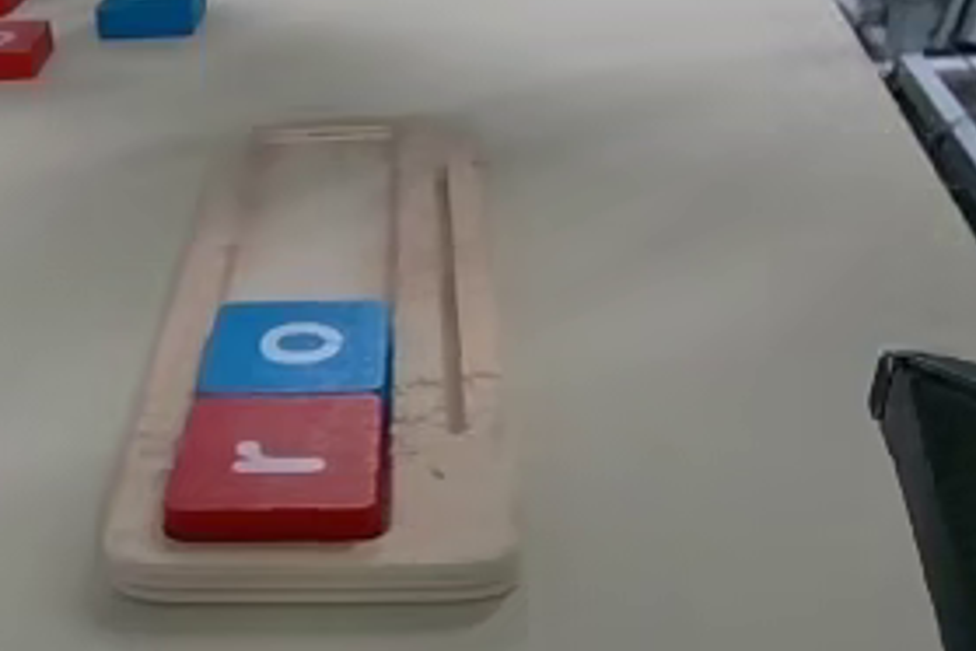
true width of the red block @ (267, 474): 0.032 meters
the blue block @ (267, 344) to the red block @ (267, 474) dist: 0.037 meters
